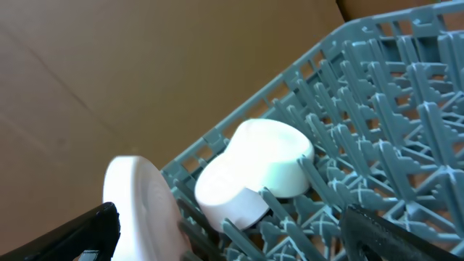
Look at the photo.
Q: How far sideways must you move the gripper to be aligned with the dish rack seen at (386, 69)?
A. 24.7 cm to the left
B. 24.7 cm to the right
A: B. 24.7 cm to the right
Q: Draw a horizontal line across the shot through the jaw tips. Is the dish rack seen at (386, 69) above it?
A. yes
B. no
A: A. yes
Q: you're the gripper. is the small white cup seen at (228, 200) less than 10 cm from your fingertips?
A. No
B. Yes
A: A. No
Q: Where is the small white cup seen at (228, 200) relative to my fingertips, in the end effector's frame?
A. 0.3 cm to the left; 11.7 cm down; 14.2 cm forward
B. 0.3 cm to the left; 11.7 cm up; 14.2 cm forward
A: A. 0.3 cm to the left; 11.7 cm down; 14.2 cm forward
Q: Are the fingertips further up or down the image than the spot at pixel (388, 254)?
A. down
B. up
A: B. up
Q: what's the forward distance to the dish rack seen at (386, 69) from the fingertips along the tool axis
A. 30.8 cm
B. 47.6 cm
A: A. 30.8 cm
